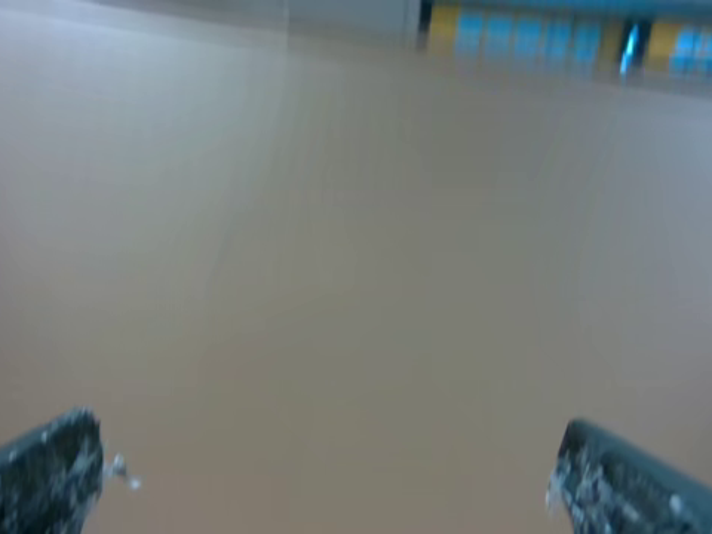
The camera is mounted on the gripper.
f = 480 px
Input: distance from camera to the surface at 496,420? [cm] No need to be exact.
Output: ~64 cm
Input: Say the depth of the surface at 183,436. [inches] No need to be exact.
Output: ~24 in
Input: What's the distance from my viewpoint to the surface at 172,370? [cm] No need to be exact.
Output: ~61 cm
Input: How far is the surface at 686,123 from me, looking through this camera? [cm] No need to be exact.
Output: ~71 cm
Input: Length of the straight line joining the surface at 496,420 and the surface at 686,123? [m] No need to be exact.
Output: ~0.51 m
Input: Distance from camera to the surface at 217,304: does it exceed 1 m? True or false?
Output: false
